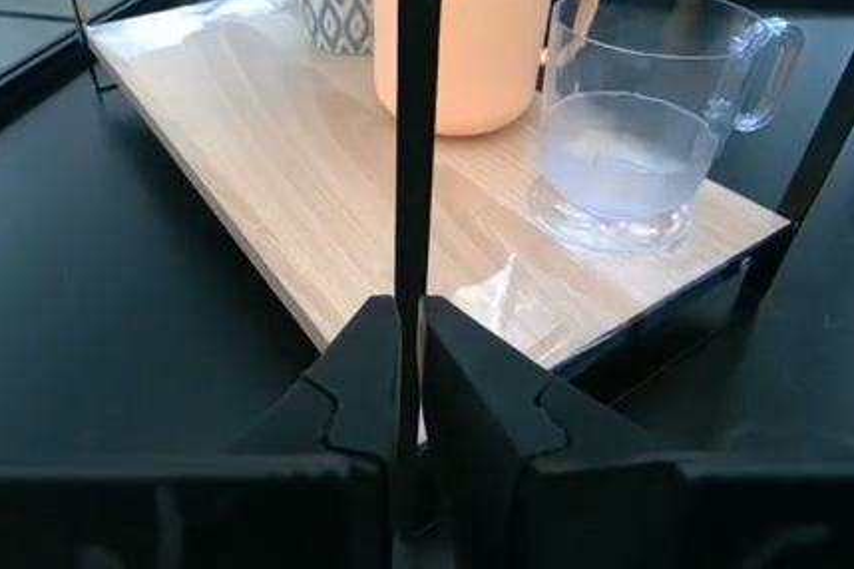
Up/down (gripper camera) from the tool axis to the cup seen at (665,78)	up
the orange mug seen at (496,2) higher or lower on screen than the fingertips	higher
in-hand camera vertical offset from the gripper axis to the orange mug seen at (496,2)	48 mm up
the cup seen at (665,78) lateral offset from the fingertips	94 mm to the right
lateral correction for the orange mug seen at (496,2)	right
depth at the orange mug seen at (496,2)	278 mm
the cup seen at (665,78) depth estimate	211 mm
